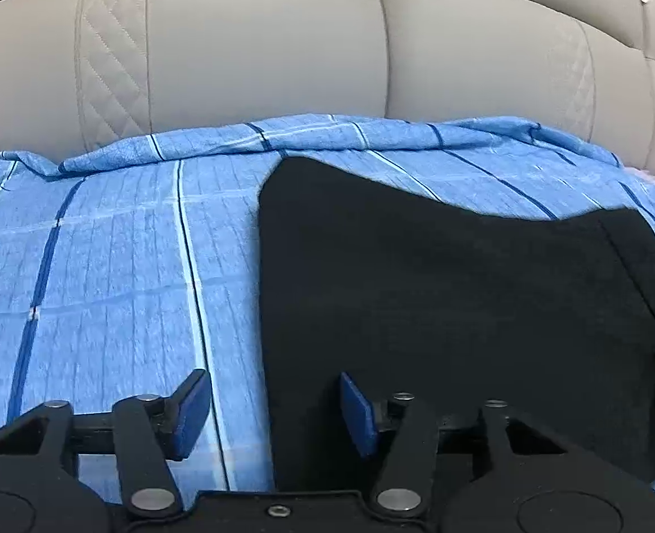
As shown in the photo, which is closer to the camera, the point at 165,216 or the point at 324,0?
the point at 165,216

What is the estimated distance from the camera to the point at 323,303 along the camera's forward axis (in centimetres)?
20.7

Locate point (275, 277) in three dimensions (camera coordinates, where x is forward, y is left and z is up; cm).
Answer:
(22.5, 2.8, -0.6)

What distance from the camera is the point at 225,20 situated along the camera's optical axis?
0.40m

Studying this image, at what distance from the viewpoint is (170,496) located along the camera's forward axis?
58 mm

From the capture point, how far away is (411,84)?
51.3 cm

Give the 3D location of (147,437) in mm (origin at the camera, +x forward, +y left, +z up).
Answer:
(77, 37, -36)

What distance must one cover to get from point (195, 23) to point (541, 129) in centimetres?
48.6

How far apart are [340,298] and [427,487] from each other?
14.8cm

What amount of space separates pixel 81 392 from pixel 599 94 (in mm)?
797

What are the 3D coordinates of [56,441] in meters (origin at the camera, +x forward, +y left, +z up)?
(0.069, 0.055, -0.036)

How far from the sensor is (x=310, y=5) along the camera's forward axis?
43.6cm

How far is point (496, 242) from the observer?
0.27 meters

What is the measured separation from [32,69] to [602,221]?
0.59 meters

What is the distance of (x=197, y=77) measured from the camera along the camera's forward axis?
41.3 centimetres

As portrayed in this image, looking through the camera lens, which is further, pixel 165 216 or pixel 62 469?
pixel 165 216

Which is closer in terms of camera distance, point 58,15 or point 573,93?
point 58,15

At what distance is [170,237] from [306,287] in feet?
0.39

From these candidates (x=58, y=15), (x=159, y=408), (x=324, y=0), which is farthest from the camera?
(x=324, y=0)

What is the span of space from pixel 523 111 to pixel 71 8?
0.61 meters

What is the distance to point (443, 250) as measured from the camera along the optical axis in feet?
0.83

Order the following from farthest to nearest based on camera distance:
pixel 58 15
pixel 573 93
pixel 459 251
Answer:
pixel 573 93 → pixel 58 15 → pixel 459 251

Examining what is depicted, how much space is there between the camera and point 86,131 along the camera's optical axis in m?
0.39
